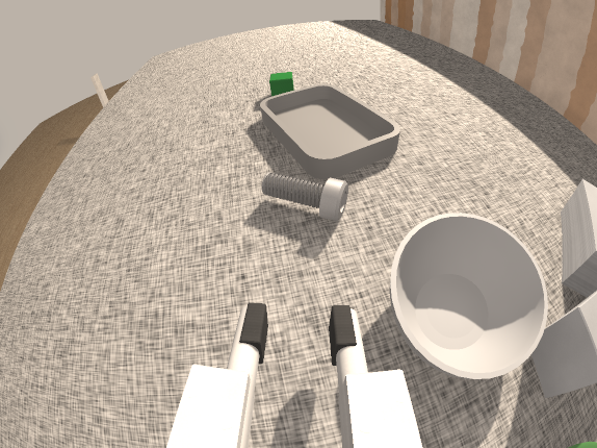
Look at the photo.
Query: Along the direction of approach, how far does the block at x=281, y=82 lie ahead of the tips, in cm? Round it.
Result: 29 centimetres
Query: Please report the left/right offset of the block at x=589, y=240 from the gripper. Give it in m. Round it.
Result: 0.22 metres to the right
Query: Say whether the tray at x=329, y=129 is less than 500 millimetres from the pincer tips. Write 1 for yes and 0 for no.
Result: 1
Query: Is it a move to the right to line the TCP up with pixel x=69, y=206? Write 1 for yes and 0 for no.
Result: 0
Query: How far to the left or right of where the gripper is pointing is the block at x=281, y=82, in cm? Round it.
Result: 3 centimetres to the left
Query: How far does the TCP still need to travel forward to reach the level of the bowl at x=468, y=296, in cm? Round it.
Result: 2 centimetres
